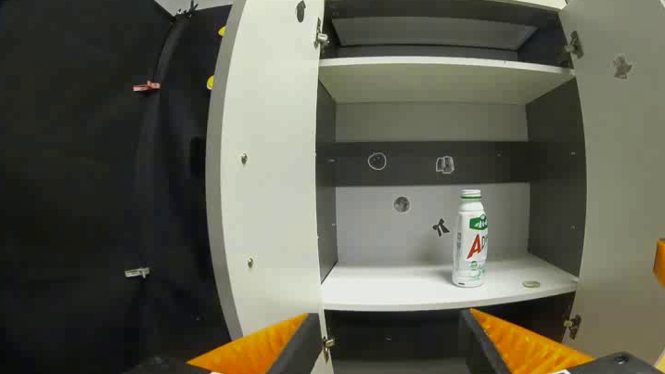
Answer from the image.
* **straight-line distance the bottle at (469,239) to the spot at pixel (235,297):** 16.6 inches
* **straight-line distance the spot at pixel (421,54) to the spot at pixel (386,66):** 10.9 inches
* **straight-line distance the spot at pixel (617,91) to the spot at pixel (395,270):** 24.3 inches
